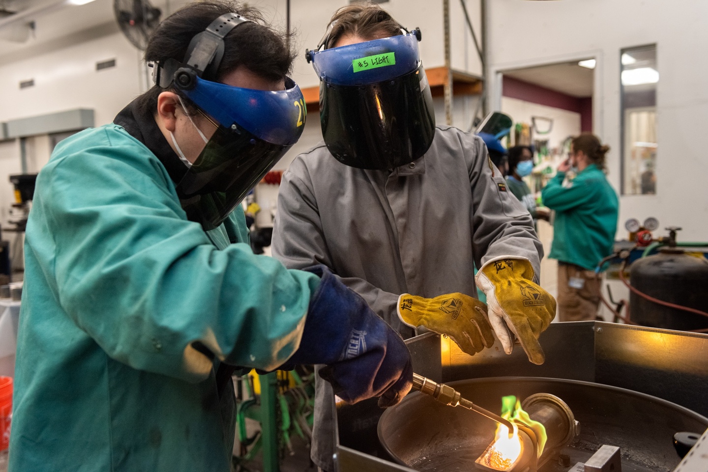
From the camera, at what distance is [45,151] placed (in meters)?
8.27

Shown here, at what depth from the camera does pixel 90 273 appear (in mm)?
596

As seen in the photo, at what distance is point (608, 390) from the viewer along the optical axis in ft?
3.68

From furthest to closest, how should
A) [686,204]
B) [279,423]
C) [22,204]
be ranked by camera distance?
1. [22,204]
2. [686,204]
3. [279,423]

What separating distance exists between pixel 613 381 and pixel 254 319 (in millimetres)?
998

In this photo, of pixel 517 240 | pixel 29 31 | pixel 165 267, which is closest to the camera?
pixel 165 267

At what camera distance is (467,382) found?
3.88ft

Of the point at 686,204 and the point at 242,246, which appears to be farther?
the point at 686,204

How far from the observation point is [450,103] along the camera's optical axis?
4.05 m

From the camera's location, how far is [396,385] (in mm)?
792

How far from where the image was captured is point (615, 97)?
4340 millimetres

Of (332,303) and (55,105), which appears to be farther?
(55,105)

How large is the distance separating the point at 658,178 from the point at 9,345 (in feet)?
14.8

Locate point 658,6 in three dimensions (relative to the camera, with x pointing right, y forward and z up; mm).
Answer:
(2341, 4082, 1772)

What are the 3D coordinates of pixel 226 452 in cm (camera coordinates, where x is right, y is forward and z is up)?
(-22, 93, -38)

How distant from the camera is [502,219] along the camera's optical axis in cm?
132

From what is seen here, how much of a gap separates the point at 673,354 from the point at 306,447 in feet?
7.69

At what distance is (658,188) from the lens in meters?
4.22

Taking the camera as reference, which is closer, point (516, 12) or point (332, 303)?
point (332, 303)

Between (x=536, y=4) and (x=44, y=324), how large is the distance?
16.4 ft

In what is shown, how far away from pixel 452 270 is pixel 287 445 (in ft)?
6.25

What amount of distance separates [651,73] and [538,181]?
2.33m

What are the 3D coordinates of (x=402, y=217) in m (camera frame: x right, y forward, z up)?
(0.12, 1.32, 0.05)
